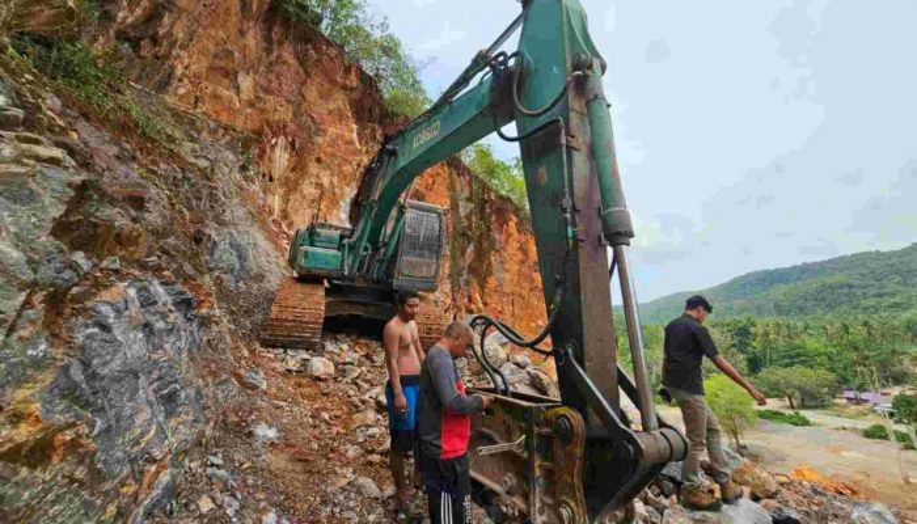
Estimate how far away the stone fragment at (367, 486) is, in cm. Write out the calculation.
Edge pixels: (356, 476), (378, 498)
Real size ~ 20.8 cm
Size in the image = sqrt((378 - 356)**2 + (498 - 476)**2) = 31 px
Focal length ~ 470 px
Depth = focal length * real size / size in the image = 470 * 20.8 / 31 = 315.4 cm
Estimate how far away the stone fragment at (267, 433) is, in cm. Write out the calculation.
Edge pixels: (252, 432), (279, 432)
Real size ~ 20.7 cm
Size in the image = 279 - 252 = 27 px
Depth = focal length * real size / size in the image = 470 * 20.7 / 27 = 360.3 cm
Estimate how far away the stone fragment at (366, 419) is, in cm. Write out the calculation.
Edge pixels: (352, 420), (380, 416)
Real size ~ 25.6 cm
Size in the image = sqrt((380 - 352)**2 + (420 - 416)**2) = 28 px
Depth = focal length * real size / size in the image = 470 * 25.6 / 28 = 429.7 cm
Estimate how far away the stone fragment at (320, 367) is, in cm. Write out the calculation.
Edge pixels: (305, 368), (335, 368)
Real size ~ 30.4 cm
Size in the image = 335 - 305 = 30 px
Depth = focal length * real size / size in the image = 470 * 30.4 / 30 = 476.3 cm
